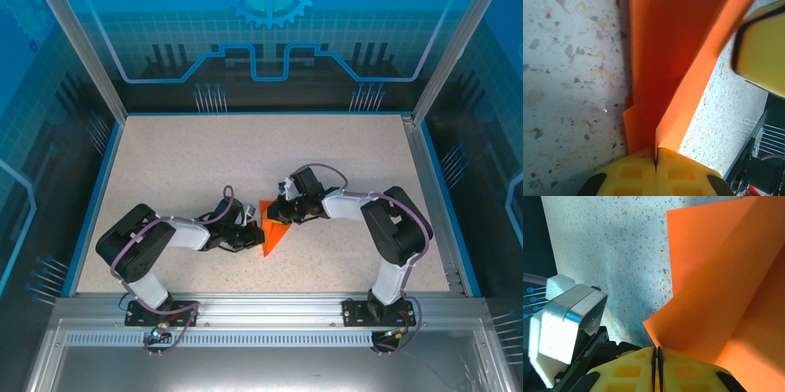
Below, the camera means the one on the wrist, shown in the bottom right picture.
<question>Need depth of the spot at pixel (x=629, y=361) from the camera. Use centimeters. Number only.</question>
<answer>7.1</answer>
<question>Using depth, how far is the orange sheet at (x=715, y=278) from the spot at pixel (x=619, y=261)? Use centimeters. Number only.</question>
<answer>12.5</answer>
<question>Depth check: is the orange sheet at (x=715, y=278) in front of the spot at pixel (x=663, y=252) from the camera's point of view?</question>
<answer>Yep.</answer>
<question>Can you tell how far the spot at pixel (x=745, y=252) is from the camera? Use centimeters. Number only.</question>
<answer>7.4</answer>
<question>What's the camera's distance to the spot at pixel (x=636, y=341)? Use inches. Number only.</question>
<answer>7.9</answer>
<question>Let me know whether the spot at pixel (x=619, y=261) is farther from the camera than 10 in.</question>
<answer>Nope.</answer>
